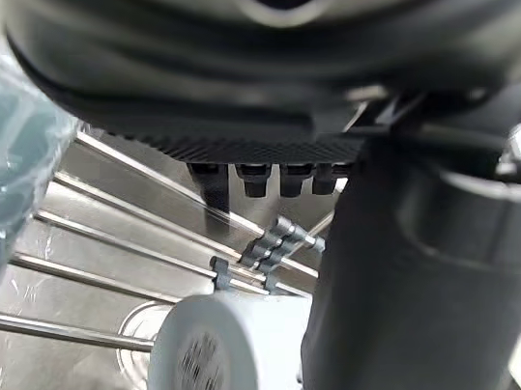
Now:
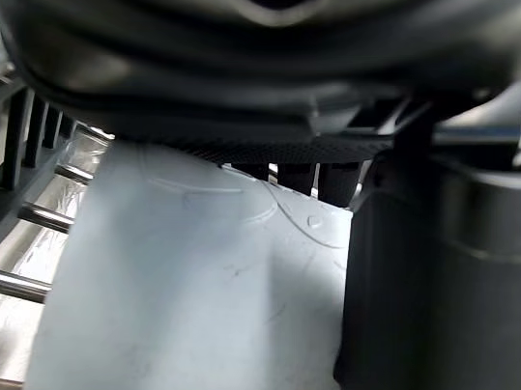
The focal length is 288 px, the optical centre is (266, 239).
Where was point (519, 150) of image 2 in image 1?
on the gripper
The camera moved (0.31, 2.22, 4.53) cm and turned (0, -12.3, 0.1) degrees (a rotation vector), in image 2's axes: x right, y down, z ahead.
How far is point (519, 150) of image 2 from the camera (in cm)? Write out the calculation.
Same point in image 1: it moves with the camera, so can't triangulate
Estimated depth ≈ 4.5 cm
